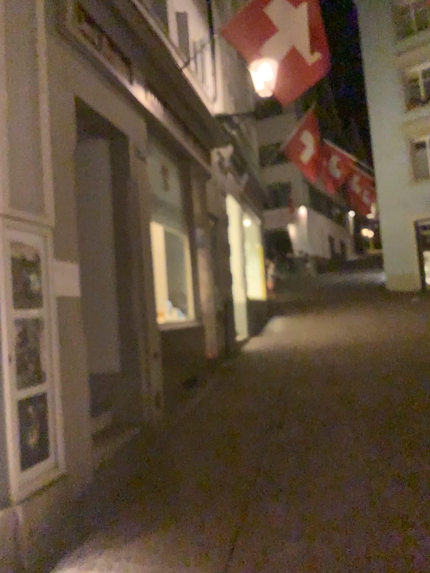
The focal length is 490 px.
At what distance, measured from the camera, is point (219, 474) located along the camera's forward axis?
12.4 ft

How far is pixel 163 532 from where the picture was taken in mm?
2982

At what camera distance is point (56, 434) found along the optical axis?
3129 mm

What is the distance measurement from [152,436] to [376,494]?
86.5 inches

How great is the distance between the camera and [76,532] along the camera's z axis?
3.01 meters

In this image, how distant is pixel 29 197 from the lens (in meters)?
3.00

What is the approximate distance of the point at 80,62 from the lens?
169 inches

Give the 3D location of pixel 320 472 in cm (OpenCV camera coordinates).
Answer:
(80, 144, 365)

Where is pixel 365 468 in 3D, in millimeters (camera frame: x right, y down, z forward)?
(1132, 1406, 3646)

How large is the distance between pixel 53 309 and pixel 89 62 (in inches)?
102

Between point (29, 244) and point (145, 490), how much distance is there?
1.96m

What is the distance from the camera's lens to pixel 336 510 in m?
3.09

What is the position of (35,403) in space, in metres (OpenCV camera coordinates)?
(-1.09, 0.75, 2.98)

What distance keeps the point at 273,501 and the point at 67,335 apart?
181 centimetres

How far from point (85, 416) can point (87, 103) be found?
110 inches

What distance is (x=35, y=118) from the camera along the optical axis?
3139 millimetres

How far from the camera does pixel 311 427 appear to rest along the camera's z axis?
15.2 ft

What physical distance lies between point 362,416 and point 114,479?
2.44 meters
